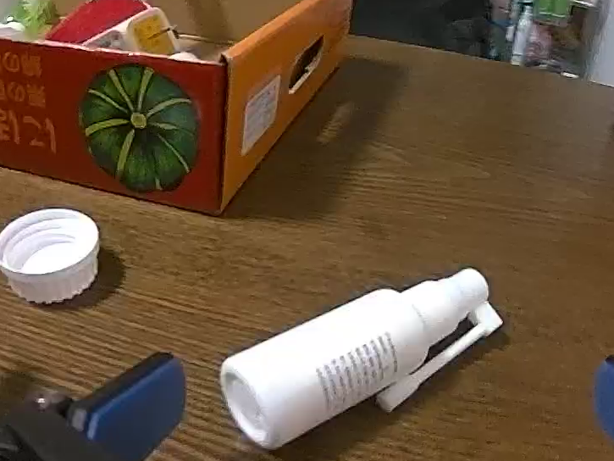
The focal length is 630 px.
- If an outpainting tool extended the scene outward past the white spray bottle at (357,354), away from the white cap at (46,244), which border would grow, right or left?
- Right
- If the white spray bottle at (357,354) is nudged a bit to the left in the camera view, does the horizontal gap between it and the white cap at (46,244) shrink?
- Yes
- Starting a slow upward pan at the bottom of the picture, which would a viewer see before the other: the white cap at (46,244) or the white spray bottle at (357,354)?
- The white spray bottle
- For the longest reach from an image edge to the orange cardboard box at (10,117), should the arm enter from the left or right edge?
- Right
